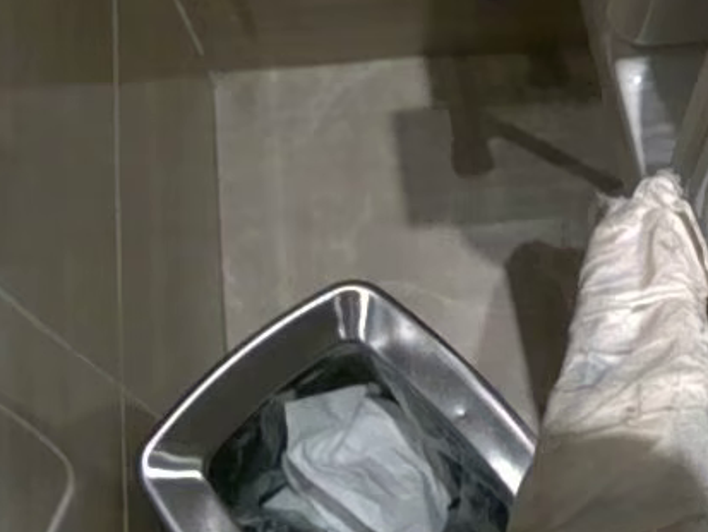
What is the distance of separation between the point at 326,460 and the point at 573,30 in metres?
0.487

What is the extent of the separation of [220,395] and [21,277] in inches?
5.80

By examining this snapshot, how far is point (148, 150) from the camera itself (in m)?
0.802

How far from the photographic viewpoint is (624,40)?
52.1 centimetres

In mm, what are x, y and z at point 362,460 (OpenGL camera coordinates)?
(9, -123, -712)

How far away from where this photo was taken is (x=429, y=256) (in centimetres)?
97.6

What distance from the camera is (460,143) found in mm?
1006

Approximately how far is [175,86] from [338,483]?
364 millimetres

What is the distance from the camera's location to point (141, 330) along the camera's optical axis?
0.729 m

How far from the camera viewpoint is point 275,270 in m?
0.991

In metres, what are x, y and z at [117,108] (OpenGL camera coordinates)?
(-0.140, 0.097, -0.736)

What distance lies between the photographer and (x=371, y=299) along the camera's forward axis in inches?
25.61

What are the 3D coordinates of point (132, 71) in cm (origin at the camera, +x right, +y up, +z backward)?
(-13.9, 12.8, -78.4)

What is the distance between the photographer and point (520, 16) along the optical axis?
0.967m

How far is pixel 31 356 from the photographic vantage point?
53.6 centimetres
